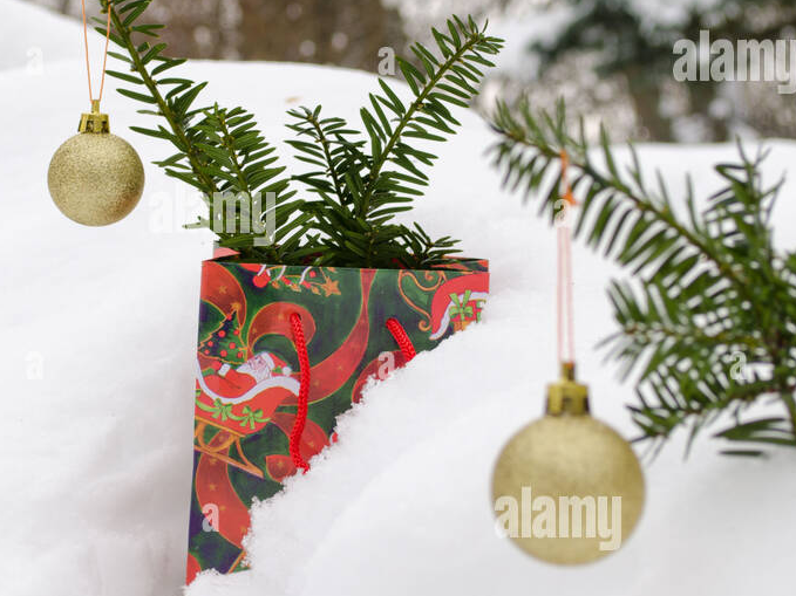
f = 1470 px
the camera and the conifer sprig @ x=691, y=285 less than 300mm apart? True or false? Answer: False.
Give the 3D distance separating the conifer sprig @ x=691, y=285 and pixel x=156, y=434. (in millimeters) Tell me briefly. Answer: I'd say 224mm.
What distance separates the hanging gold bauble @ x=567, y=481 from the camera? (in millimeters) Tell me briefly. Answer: Somewhere near 393mm.
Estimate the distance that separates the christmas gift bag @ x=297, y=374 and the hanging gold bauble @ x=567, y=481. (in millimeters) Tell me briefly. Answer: They're about 138mm apart.
